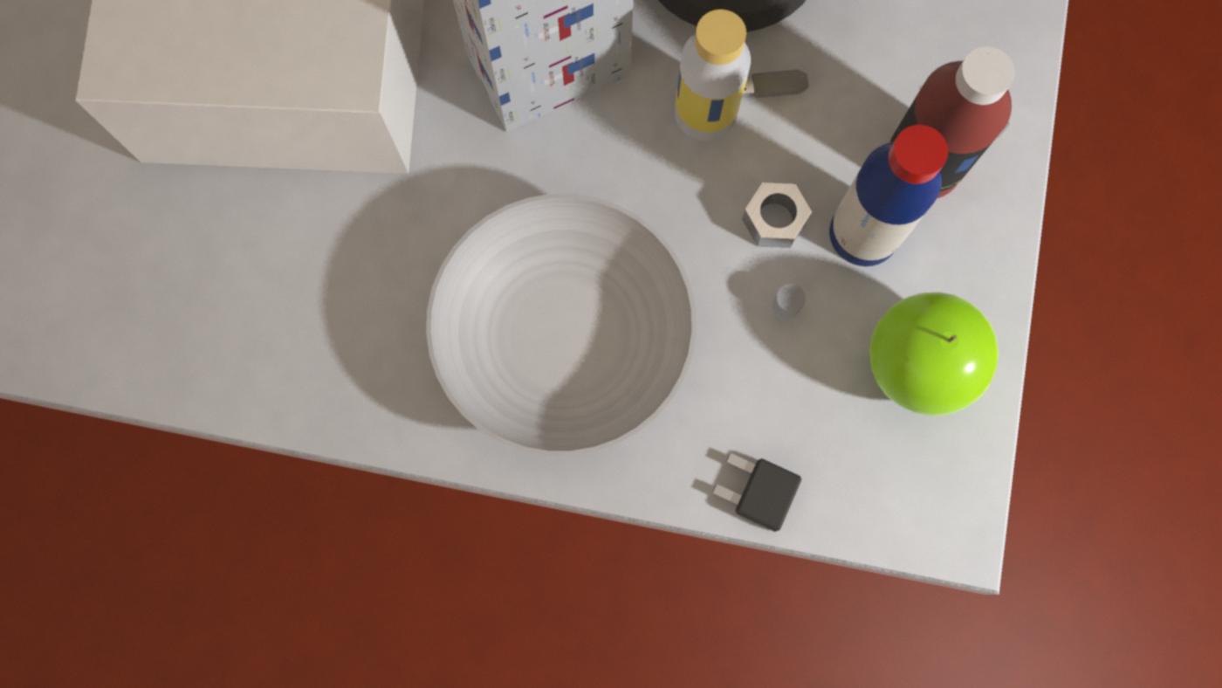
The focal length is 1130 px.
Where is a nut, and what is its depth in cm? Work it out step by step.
Position in the image: (785, 199)
Opposite edges: (756, 245), (795, 184)
Size in the image = √((795 - 756)² + (245 - 184)²) = 72 px
True size ≈ 4.9 cm
Depth = focal length × true size / size in the image = 1130 × 4.9 / 72 = 76.9 cm
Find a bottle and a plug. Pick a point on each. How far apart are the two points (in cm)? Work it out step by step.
Bottle: pixel (964, 108), depth ≈ 66.3 cm
Plug: pixel (762, 492), depth ≈ 71.5 cm
Offset across the image ≈ 25.8 cm
Depth offset = 71.5 - 66.3 = 5.2 cm
Total distance = √(offset across the image² + depth offset²) = √(25.8² + 5.2²) = 26.3 cm
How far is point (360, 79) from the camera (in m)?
0.685
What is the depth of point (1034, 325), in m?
1.655
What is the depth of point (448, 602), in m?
1.565
